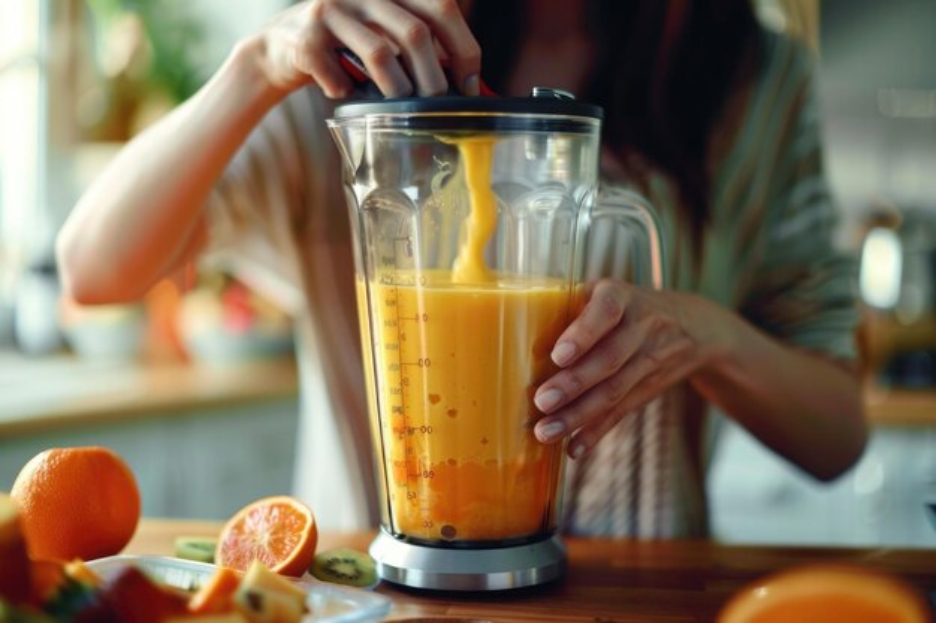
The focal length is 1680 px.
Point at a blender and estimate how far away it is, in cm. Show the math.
Position in the image: (476, 317)
Endpoints: (458, 586), (489, 97)
Size in pixels = √((489 - 458)² + (586 - 97)²) = 490 px
Actual size ≈ 29.7 cm
Distance = focal length × actual size / size in pixels = 1680 × 29.7 / 490 = 101.8 cm
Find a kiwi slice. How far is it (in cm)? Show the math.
Position in the image: (344, 566)
Endpoints: (313, 562), (376, 572)
Size in pixels = √((376 - 313)² + (572 - 562)²) = 64 px
Actual size ≈ 3.9 cm
Distance = focal length × actual size / size in pixels = 1680 × 3.9 / 64 = 102.4 cm
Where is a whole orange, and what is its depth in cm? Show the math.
Position in the image: (77, 504)
Endpoints: (18, 504), (139, 501)
Size in pixels = √((139 - 18)² + (504 - 501)²) = 121 px
Actual size ≈ 7.3 cm
Distance = focal length × actual size / size in pixels = 1680 × 7.3 / 121 = 101.4 cm
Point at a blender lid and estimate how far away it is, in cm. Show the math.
Position in the image: (476, 105)
Endpoints: (335, 108), (598, 108)
Size in pixels = 598 - 335 = 263 px
Actual size ≈ 15.3 cm
Distance = focal length × actual size / size in pixels = 1680 × 15.3 / 263 = 97.7 cm
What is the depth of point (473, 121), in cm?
98.1
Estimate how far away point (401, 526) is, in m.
1.042
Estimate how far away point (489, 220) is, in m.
1.032
